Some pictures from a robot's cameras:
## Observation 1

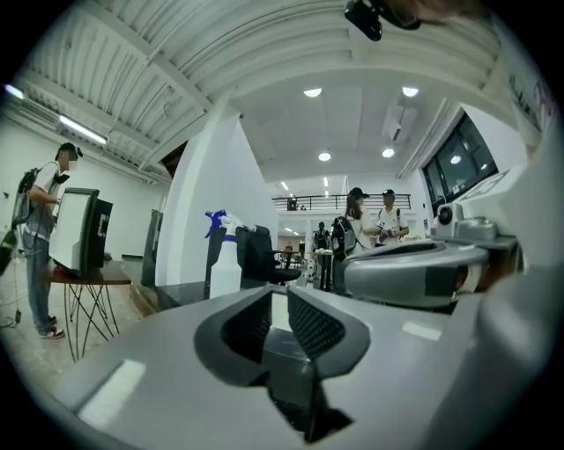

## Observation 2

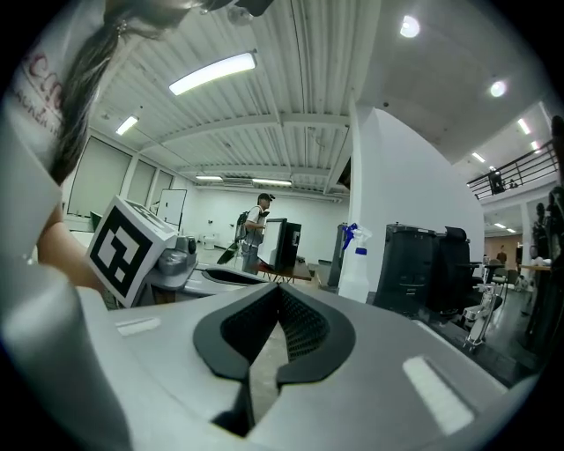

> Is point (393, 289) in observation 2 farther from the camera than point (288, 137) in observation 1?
no
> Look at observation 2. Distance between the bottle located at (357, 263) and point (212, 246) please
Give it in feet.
16.5 feet
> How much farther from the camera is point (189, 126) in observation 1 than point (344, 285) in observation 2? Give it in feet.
3.7 feet
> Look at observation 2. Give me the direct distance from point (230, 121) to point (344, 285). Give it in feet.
8.8 feet
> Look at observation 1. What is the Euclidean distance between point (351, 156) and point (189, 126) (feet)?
23.2 feet
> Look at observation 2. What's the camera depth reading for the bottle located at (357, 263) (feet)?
1.0 feet
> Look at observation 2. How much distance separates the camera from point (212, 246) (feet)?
14.6 feet
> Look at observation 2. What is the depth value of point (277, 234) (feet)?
3.6 feet
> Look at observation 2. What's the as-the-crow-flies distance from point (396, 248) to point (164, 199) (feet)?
15.1 feet
